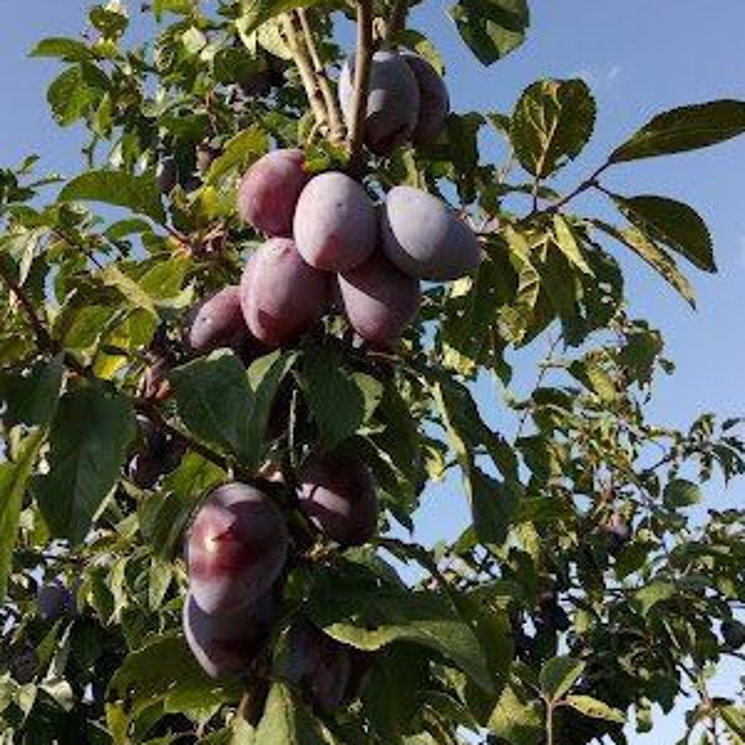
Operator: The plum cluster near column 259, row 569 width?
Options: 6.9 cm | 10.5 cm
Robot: 6.9 cm
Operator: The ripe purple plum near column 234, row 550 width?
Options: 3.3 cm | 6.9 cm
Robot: 3.3 cm
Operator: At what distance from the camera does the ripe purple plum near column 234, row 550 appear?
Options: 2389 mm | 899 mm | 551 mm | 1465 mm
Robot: 551 mm
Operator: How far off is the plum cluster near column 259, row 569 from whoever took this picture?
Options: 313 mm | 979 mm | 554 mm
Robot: 554 mm
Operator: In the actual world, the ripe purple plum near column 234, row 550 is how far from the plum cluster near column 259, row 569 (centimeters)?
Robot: 1.1 cm.
